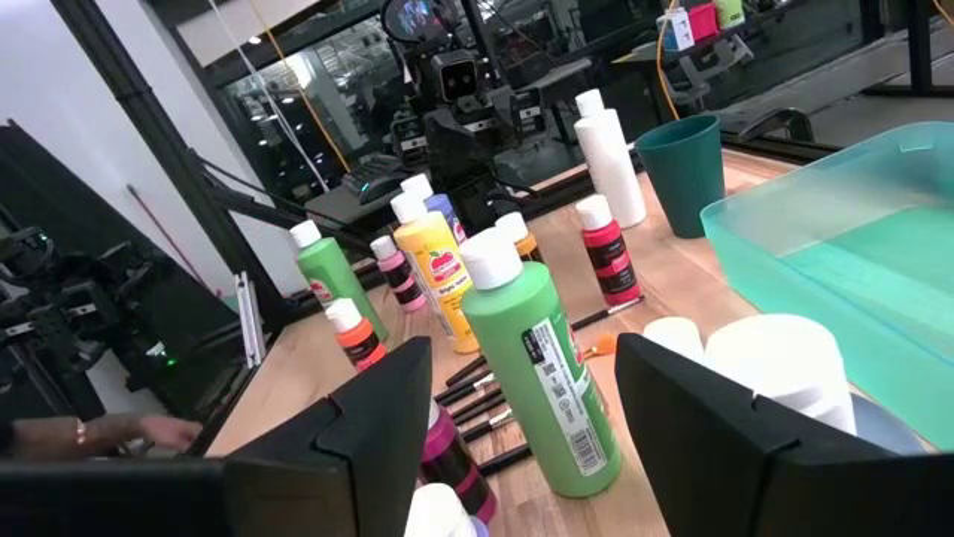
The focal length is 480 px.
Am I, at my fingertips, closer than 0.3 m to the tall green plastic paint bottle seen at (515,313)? yes
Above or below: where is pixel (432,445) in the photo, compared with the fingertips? below
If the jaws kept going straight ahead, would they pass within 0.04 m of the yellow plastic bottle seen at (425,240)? no
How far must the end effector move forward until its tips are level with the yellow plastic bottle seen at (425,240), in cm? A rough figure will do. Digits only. 31
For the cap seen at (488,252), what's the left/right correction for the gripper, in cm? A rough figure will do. left by 1
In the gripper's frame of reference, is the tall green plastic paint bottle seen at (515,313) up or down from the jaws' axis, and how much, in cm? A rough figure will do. down by 4
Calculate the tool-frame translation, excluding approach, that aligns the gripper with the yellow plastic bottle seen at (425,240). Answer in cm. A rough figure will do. left by 7 / down by 7
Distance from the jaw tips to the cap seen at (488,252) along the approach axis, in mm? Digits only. 122
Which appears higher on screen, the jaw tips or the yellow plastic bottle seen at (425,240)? the yellow plastic bottle seen at (425,240)
